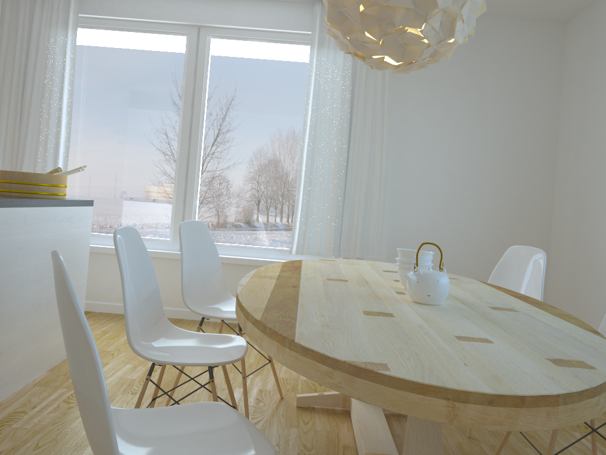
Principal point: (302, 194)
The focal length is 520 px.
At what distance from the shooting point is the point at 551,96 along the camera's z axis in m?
4.35

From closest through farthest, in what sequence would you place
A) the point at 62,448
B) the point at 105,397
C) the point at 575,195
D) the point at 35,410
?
the point at 105,397 < the point at 62,448 < the point at 35,410 < the point at 575,195

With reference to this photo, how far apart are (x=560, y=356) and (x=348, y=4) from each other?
134cm

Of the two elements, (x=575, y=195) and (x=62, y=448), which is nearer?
(x=62, y=448)

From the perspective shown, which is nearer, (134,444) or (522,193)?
(134,444)

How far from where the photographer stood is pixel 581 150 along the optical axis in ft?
13.0

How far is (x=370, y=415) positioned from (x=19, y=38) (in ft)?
13.1

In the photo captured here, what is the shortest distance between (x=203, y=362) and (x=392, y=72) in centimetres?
131

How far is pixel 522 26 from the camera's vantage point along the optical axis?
4.36 metres

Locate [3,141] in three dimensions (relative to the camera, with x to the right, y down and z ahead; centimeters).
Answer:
(-246, -44, 431)

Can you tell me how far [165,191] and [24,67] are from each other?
153cm

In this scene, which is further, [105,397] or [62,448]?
[62,448]

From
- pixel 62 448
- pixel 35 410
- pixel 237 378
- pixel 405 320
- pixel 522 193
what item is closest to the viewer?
pixel 405 320

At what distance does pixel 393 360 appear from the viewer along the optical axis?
1.10m

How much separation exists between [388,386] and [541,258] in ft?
6.83

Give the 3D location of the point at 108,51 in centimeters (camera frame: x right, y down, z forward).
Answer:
(-166, -122, 448)

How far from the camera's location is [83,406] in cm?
102

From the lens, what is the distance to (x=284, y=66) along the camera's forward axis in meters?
4.47

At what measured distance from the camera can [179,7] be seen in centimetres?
439

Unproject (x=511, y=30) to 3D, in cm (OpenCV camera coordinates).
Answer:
(173, -136, 436)

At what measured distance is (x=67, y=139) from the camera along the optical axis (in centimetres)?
435

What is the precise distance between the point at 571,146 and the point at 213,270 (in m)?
2.99

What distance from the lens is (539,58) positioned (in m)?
4.36
